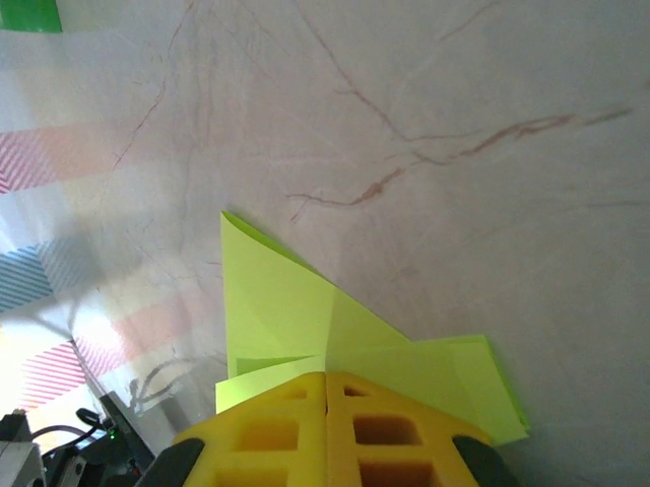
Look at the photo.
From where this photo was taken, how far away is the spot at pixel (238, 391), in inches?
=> Depth: 5.0 in.
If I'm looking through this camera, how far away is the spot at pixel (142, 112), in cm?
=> The camera is 12.1 cm from the spot at pixel (142, 112).
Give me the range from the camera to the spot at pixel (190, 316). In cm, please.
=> Roughly 15.4 cm from the viewpoint.
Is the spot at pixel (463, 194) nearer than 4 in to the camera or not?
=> yes
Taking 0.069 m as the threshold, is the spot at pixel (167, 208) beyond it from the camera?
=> yes
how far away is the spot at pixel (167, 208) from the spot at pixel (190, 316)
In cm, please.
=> I get 4.5 cm.
